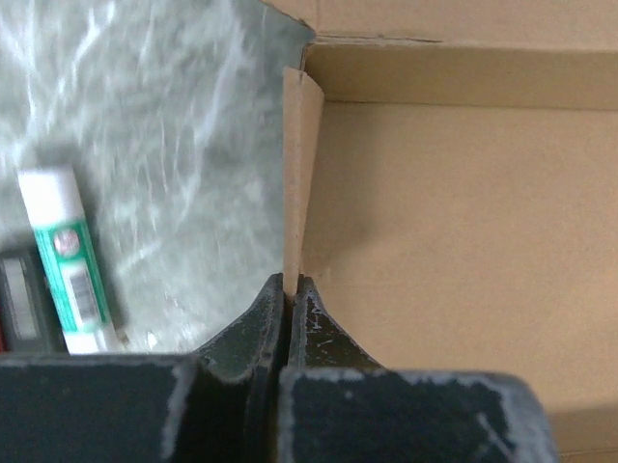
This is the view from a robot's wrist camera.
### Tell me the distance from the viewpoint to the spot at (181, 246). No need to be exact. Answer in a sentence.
The spot at (181, 246) appears at a camera distance of 189 millimeters.

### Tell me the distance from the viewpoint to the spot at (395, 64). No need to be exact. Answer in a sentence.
The spot at (395, 64) appears at a camera distance of 139 millimeters.

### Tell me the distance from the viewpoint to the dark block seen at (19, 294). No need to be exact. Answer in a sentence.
The dark block seen at (19, 294) appears at a camera distance of 174 millimeters.

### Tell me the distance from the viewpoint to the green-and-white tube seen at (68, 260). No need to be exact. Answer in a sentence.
The green-and-white tube seen at (68, 260) appears at a camera distance of 168 millimeters.

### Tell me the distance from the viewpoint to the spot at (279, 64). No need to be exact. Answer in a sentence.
The spot at (279, 64) appears at a camera distance of 175 millimeters.

